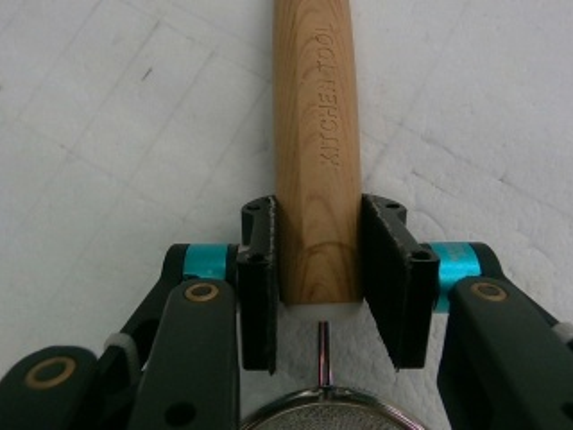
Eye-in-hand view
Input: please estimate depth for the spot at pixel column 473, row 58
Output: Approximately 118 mm.
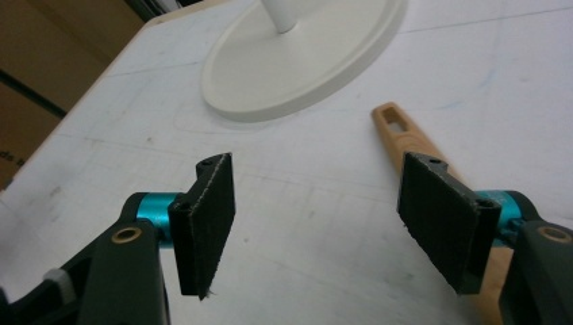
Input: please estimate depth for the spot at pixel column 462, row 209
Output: Approximately 69 mm.
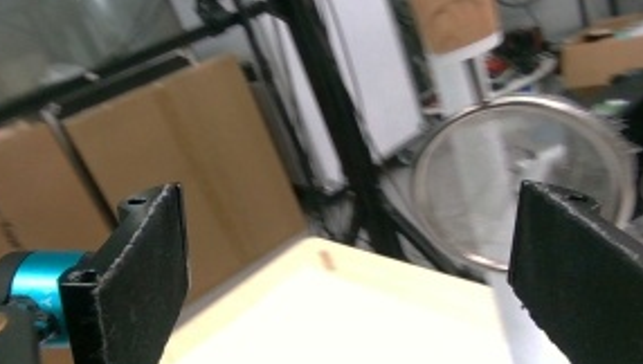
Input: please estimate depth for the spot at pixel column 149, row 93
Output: Approximately 1926 mm.
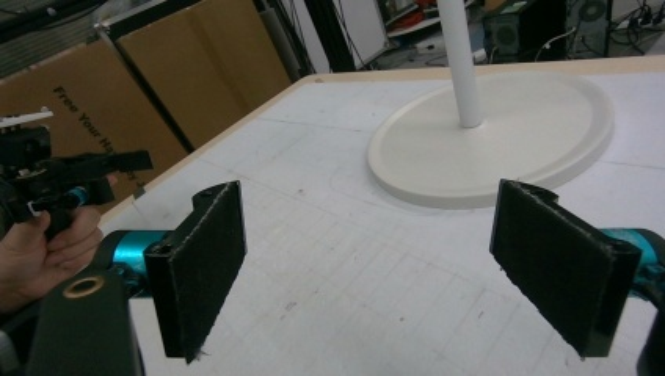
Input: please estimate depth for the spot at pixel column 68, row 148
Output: Approximately 1627 mm.
